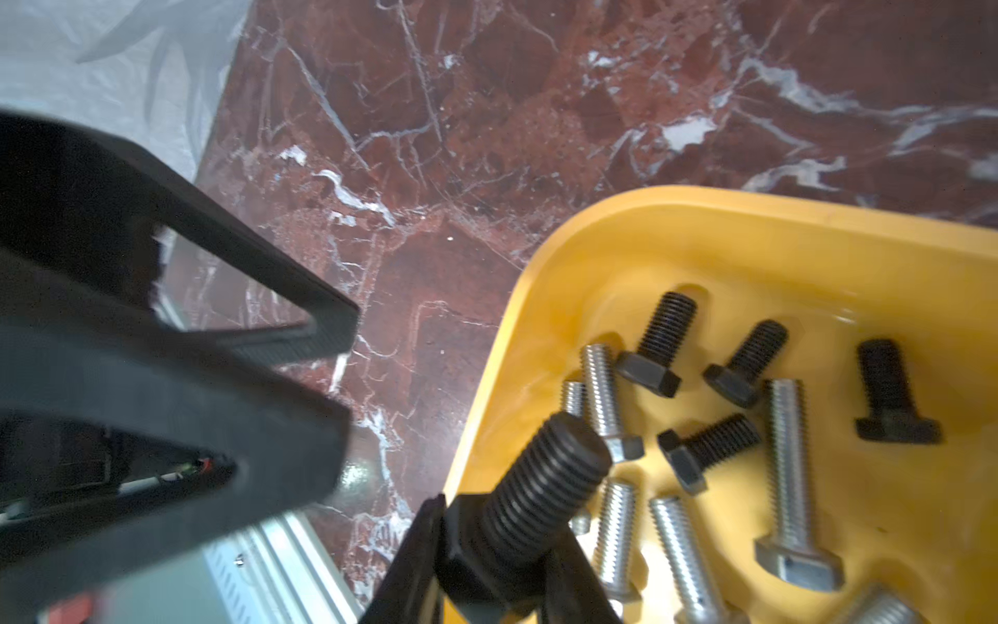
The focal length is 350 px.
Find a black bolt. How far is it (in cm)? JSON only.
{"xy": [892, 423], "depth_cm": 11.3}
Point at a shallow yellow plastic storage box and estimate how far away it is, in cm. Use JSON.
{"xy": [850, 274], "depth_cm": 10.7}
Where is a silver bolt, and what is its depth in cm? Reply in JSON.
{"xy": [791, 557], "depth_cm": 12.0}
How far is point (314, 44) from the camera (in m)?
0.348
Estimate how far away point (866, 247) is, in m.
0.091
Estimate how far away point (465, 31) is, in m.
0.248
